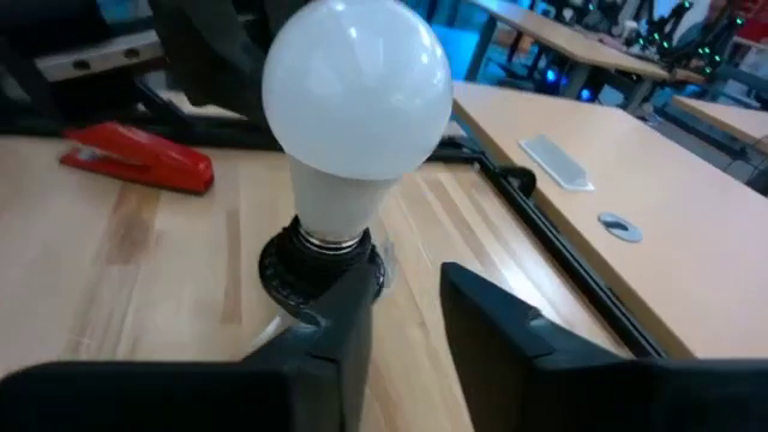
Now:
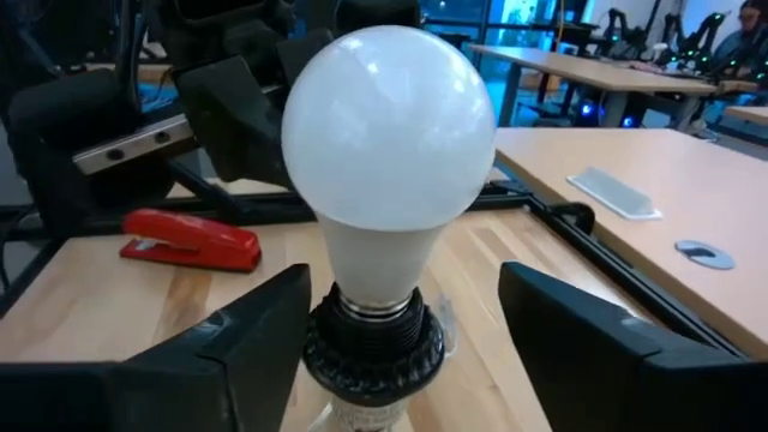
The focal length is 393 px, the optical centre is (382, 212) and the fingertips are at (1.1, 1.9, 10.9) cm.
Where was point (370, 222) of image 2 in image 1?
[334, 168]
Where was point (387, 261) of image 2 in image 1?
[345, 204]
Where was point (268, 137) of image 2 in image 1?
[242, 70]
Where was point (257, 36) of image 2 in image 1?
out of view
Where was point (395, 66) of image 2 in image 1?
[372, 33]
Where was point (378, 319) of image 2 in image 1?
[331, 251]
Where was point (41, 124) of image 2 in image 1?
[5, 25]
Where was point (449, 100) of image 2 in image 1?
[415, 70]
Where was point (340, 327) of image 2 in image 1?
[296, 254]
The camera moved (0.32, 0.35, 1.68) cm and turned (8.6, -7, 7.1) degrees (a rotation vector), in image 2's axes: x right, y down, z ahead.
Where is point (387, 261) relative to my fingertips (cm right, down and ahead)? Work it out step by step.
Same point in image 1: (345, 204)
Lens distortion: small
Without the rotation = (345, 204) rotated by (-8.6, 7, -7.1) degrees = (396, 265)
Parallax in x = 396 - 387 = 9 px, too small to triangulate
Depth by eye: about 10.9 cm
Right of the camera = (x - centre x) * depth / focal length = (387 - 382) * 10.9 / 393 = 0.1 cm
Down from the camera = (y - centre y) * depth / focal length = (261 - 212) * 10.9 / 393 = 1.4 cm
From the fingertips = (right, down, depth) - fingertips = (0.1, 1.4, 10.9) - (1.1, 1.9, 10.9) = (-1.0, -0.5, 0.0) cm
Between the fingers? yes
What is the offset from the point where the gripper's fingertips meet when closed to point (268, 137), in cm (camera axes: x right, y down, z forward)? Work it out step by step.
Same point in image 1: (242, 70)
Lens distortion: small
Without the rotation = (242, 70) rotated by (-8.6, 7, -7.1) degrees = (287, 151)
Parallax in x = 287 - 268 = 19 px
Pixels from centre = 287 - 382 = -95 px
Depth = (focal length * move right - pixels from centre * move ahead) / parallax = (393 * 0.32 - (-95) * 1.68) / 19 = (125.76 - (-159.6)) / 19 = 285.36 / 19 = 15.0 cm
Right of the camera = (x - centre x) * depth / focal length = (268 - 382) * 15.0 / 393 = -4.4 cm
Down from the camera = (y - centre y) * depth / focal length = (137 - 212) * 15.0 / 393 = -2.9 cm
From the fingertips = (right, down, depth) - fingertips = (-4.4, -2.9, 15.0) - (1.1, 1.9, 10.9) = (-5.5, -4.8, 4.1) cm
Between the fingers? no
